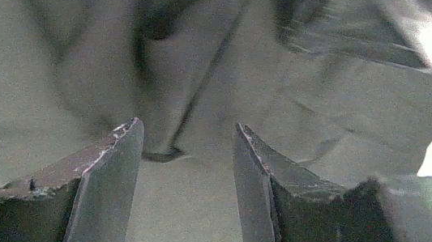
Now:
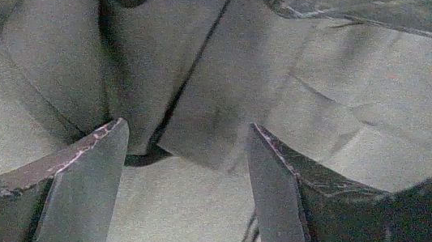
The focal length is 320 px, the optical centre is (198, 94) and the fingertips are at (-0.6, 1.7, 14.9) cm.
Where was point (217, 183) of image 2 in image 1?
[224, 179]
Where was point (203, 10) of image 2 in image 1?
[210, 41]
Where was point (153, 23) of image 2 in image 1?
[173, 50]
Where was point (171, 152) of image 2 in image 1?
[185, 151]
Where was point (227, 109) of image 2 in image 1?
[229, 118]
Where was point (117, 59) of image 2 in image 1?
[146, 79]
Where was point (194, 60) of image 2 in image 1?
[202, 79]
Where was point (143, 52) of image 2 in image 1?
[166, 73]
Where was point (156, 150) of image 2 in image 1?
[174, 150]
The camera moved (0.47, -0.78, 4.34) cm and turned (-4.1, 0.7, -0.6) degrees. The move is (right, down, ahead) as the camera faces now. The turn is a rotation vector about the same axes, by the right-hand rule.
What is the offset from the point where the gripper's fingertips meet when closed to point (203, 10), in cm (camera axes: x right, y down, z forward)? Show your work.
Match in image 1: (210, 41)
Lens distortion: small
Without the rotation = (210, 41) rotated by (4.1, -0.7, 0.6) degrees = (207, 17)
Shift in y = 17 - 10 = 7 px, too small to triangulate
Estimated depth ≈ 14.9 cm
Right of the camera = (x - centre x) * depth / focal length = (203 - 198) * 14.9 / 320 = 0.2 cm
Down from the camera = (y - centre y) * depth / focal length = (10 - 94) * 14.9 / 320 = -3.9 cm
Offset = (right, down, depth) - fingertips = (0.2, -3.9, 14.9) - (-0.6, 1.7, 14.9) = (0.8, -5.6, 0.0) cm
Between the fingers? no
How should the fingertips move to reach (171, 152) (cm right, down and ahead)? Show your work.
Match in image 1: (185, 151)
Lens distortion: small
Without the rotation = (185, 151) rotated by (4.1, -0.7, 0.6) degrees = (181, 128)
Shift in y = 128 - 152 = -24 px
Pixels from centre = 128 - 94 = 34 px
Depth = (focal length * move down - pixels from centre * move ahead) / shift = (320 * (-0.78) - 34 * 4.34) / (-24) = (-249.6 - 147.56) / (-24) = -397.16 / (-24) = 16.5 cm
Right of the camera = (x - centre x) * depth / focal length = (171 - 198) * 16.5 / 320 = -1.4 cm
Down from the camera = (y - centre y) * depth / focal length = (152 - 94) * 16.5 / 320 = 3.0 cm
Offset = (right, down, depth) - fingertips = (-1.4, 3.0, 16.5) - (-0.6, 1.7, 14.9) = (-0.8, 1.3, 1.6) cm
Between the fingers? no
